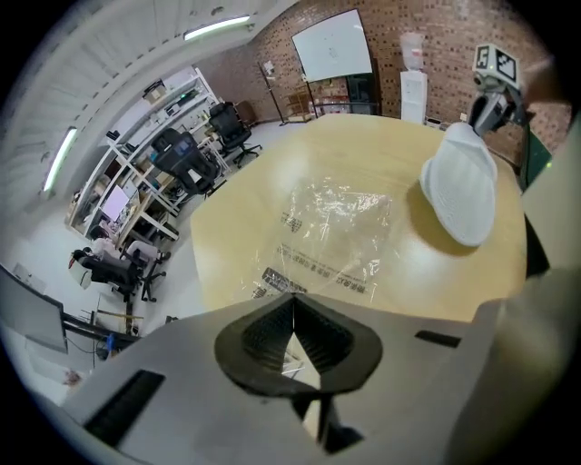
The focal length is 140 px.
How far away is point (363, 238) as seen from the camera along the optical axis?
14.6 cm

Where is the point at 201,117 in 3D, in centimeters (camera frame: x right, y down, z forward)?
(-161.3, -199.4, 181.2)

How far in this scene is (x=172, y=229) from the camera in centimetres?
172.7

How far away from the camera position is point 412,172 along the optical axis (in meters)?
0.166

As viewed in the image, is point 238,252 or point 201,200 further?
point 201,200

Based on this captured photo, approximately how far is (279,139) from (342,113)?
4.140 feet

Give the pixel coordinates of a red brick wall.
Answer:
(427,35)

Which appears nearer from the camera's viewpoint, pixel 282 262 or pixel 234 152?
pixel 282 262

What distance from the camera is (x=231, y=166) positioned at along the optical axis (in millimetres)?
2387

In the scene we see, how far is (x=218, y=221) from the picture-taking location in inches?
10.52

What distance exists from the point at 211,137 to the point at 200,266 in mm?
2986

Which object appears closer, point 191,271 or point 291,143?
point 291,143

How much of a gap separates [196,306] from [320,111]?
3.587 meters

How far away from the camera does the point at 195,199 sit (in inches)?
88.81

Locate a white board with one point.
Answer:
(331, 45)

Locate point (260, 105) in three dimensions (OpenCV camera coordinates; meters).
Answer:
(-0.964, -3.797, 3.373)

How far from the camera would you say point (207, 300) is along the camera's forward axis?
6.67 inches

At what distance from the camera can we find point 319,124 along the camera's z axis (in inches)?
14.84

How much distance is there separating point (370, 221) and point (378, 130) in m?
0.280
